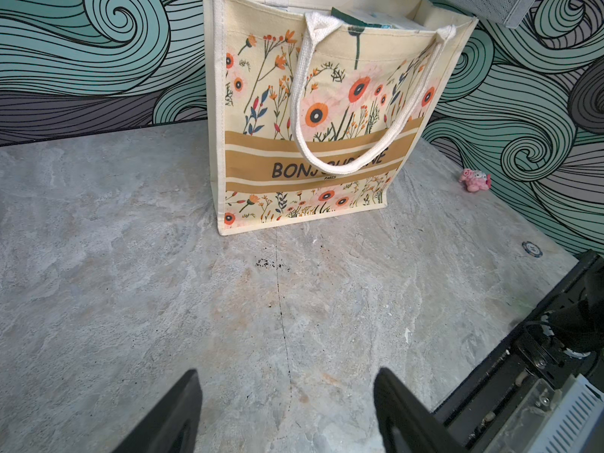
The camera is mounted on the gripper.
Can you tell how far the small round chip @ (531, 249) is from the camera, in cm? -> Roughly 59.1 cm.
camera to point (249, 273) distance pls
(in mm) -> The depth is 406 mm.
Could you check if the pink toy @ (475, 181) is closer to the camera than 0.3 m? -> no
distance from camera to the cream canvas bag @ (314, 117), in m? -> The depth is 0.312 m.
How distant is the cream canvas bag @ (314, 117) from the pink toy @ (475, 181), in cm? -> I'd say 54.7 cm.
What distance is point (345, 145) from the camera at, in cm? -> Estimated at 36.9 cm.
